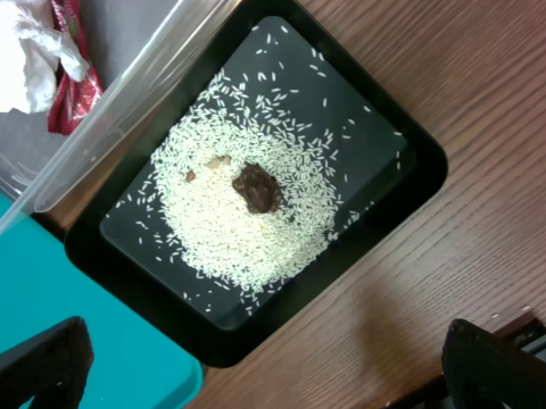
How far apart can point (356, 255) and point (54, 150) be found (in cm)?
27.3

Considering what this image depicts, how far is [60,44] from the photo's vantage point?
23.0cm

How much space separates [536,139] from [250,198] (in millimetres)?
230

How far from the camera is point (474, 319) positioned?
349mm

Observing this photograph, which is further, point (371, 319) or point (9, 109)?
point (371, 319)

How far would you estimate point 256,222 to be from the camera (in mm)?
325

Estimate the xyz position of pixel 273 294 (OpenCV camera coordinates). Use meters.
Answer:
(0.000, 0.086, 0.351)

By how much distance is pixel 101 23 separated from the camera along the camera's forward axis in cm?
27.9

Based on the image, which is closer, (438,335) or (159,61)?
(159,61)

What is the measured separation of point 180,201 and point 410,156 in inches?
7.76

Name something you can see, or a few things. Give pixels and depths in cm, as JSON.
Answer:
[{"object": "black tray", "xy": [405, 170], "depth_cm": 30.3}]

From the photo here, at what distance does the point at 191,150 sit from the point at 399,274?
0.215m

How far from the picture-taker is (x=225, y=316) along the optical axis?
1.195 feet

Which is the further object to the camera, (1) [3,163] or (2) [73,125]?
(1) [3,163]

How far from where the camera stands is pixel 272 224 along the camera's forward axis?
12.81 inches

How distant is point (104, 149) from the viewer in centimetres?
31.2

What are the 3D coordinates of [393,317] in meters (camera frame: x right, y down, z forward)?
(0.114, 0.108, 0.354)

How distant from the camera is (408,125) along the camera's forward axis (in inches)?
10.80
